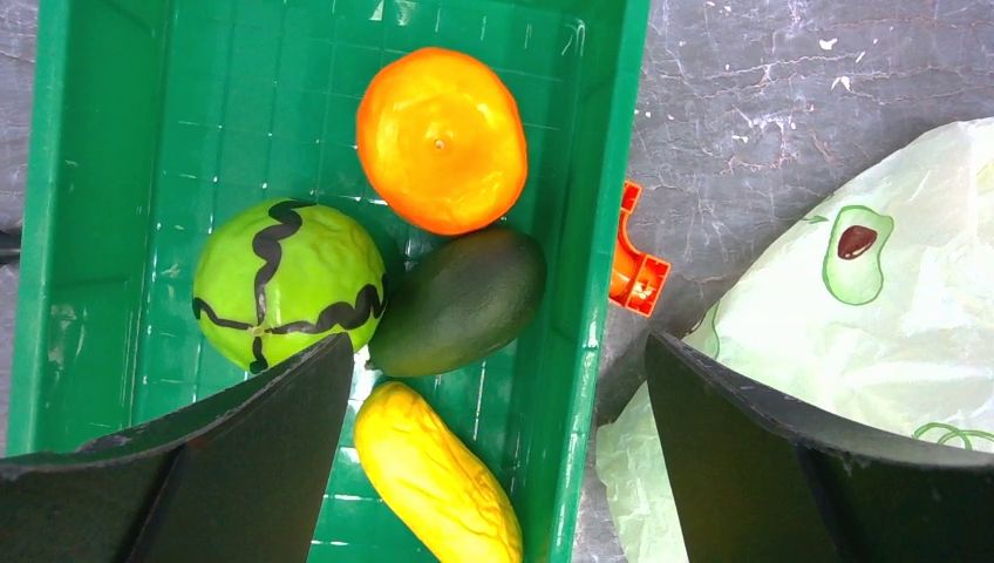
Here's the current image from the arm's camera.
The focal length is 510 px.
The estimated width of the round orange fruit near (440, 131) is 7.3cm.
To grasp the dark green avocado-like fruit near (467, 296), the gripper must open about 5.5cm.
Along its longest axis, the dark green avocado-like fruit near (467, 296) measures 9.6cm.
